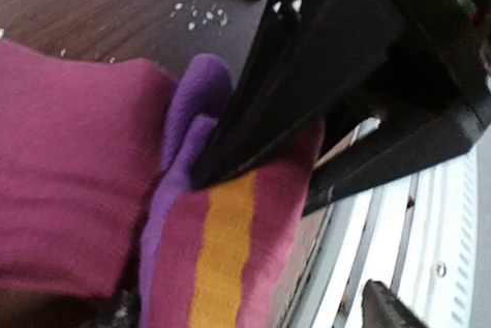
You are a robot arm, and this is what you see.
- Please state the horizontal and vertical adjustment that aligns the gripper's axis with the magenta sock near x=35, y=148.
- Move the gripper 6.7 centimetres left and 4.1 centimetres up.
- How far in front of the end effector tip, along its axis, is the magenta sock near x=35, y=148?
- Something like 1.6 centimetres.
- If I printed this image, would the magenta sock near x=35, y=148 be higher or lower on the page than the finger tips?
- The magenta sock near x=35, y=148 is higher in the image.
